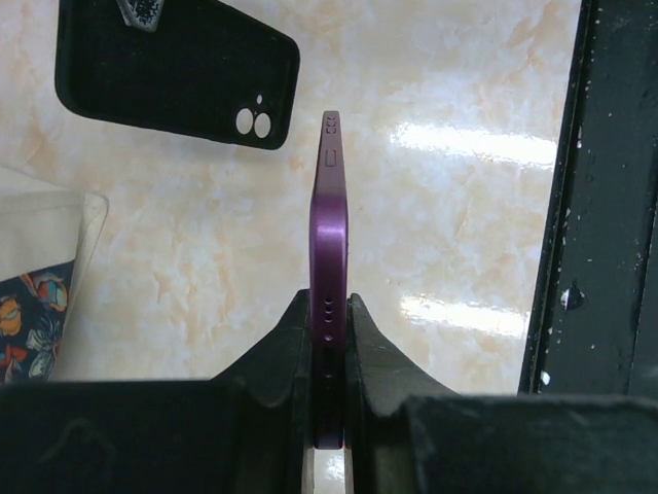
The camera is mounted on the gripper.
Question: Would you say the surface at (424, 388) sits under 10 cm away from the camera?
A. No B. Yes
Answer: B

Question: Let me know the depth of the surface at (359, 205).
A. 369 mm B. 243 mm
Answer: A

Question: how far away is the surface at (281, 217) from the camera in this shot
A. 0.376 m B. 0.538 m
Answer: A

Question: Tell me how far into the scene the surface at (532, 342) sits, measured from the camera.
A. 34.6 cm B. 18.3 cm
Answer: A

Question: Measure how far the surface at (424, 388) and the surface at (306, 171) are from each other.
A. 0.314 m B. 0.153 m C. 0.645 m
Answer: A

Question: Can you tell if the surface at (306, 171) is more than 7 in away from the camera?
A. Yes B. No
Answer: A

